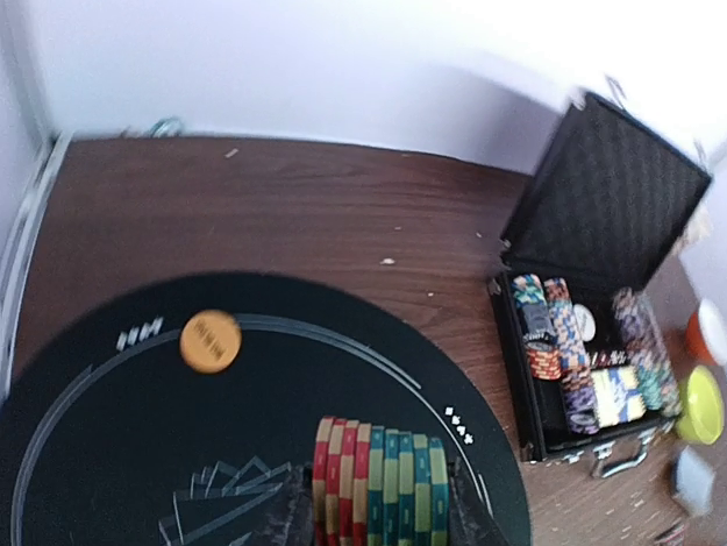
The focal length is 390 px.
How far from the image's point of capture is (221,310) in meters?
0.316

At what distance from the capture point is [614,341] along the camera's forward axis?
43.9 centimetres

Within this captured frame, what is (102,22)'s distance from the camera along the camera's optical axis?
0.909ft

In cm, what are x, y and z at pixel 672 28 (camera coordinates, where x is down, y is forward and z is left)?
(-34.7, 35.4, -42.8)

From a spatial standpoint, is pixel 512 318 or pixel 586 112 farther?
pixel 512 318

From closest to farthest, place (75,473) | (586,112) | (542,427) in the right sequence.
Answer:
(75,473) < (586,112) < (542,427)

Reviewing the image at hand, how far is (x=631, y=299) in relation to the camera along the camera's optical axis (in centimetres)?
44.5

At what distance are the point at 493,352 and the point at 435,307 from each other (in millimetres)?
78

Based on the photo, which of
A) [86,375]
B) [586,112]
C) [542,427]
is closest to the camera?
[86,375]

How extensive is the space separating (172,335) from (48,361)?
11.4 cm

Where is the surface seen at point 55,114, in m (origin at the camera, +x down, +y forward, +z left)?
(-0.191, 0.343, 0.368)

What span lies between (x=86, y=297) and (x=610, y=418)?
539 millimetres

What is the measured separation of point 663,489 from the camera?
14.11 inches

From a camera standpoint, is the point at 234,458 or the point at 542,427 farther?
the point at 542,427

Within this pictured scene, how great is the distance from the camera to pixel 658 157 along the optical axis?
354mm

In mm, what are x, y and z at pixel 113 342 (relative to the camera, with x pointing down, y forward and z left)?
(55, 270, 203)

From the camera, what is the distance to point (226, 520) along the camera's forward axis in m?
0.232

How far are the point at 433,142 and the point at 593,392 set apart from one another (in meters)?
0.378

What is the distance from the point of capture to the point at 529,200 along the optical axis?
36.6cm

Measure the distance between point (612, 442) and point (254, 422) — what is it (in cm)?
36.3

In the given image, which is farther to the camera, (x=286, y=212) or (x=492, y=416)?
(x=286, y=212)

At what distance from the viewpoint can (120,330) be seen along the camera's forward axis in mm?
277

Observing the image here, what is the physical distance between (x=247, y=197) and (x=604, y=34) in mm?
487
